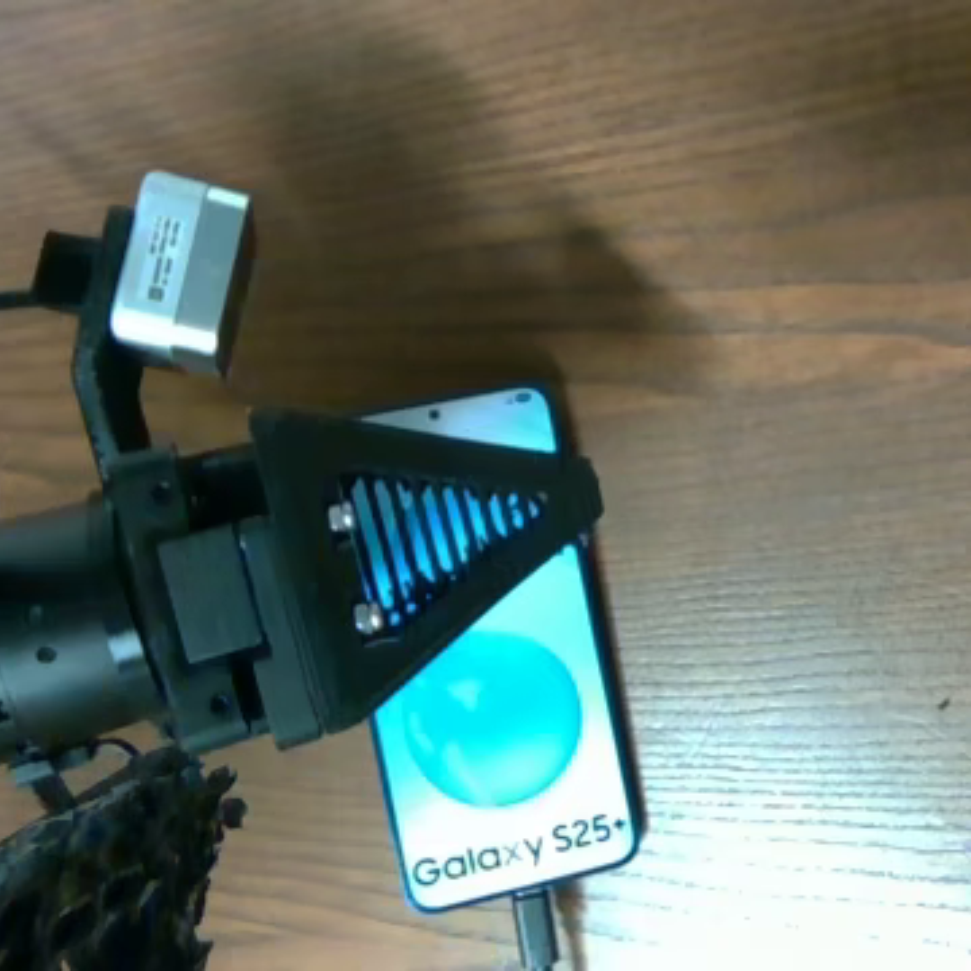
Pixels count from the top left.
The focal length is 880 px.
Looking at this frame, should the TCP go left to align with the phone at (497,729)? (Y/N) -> Y
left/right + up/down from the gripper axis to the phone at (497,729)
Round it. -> left: 0.04 m and down: 0.12 m
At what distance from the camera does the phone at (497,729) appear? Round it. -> 0.28 m
